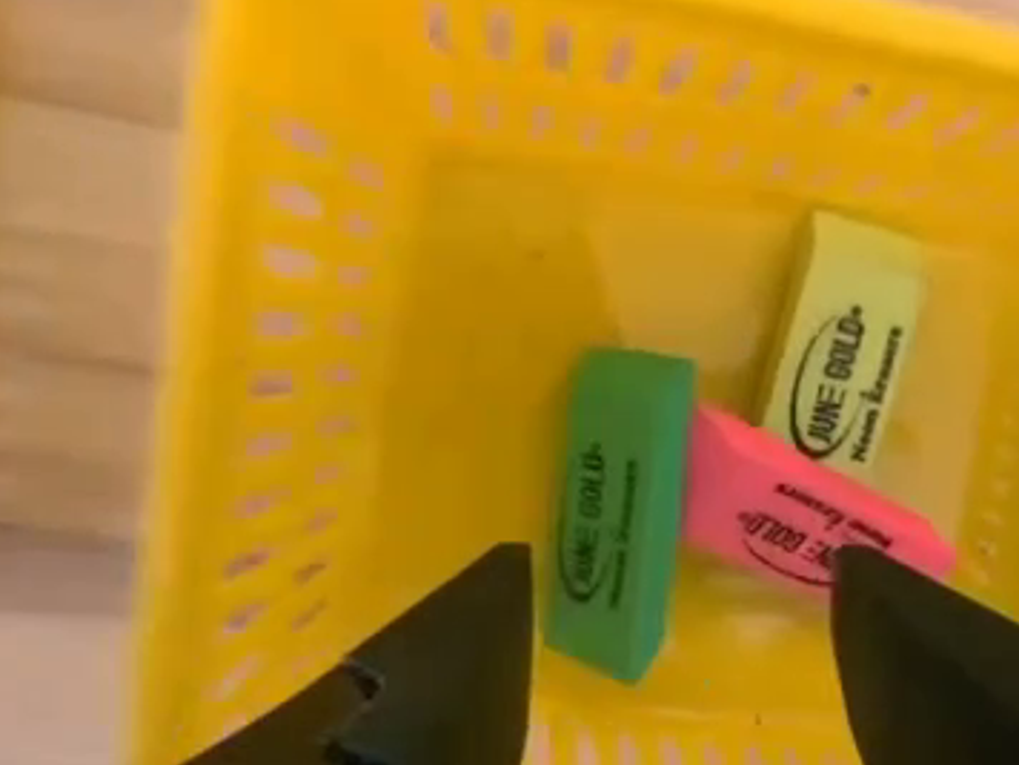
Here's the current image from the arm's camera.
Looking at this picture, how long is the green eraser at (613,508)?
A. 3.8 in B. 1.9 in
B. 1.9 in
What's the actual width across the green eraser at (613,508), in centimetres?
1.9 cm
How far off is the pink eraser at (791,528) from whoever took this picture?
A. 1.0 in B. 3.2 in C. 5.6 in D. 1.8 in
C. 5.6 in
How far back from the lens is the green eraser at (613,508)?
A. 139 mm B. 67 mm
A. 139 mm
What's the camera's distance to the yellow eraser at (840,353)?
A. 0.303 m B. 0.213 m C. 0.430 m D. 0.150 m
D. 0.150 m
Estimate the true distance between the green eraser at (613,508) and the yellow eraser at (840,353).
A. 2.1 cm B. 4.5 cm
B. 4.5 cm
